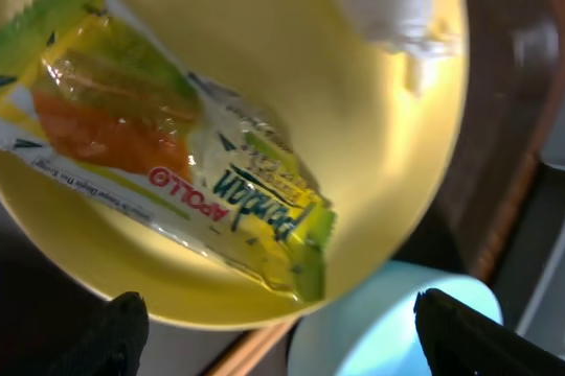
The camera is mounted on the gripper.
Operator: For a person standing where the camera is and facing the same way, which hand, left or right, is nearer to the crumpled white scrap at (391, 26)?
Robot: right
Operator: Drag the yellow plate at (381, 178) horizontally toward the nearest side edge of the frame. Which of its sides is at the back, right or left?
Robot: left
Operator: Suppose a hand presses on the camera-view right side of the crumpled white scrap at (391, 26) and shoves it sideways; will the crumpled white scrap at (391, 26) go toward the gripper or away from the gripper?
Robot: toward the gripper
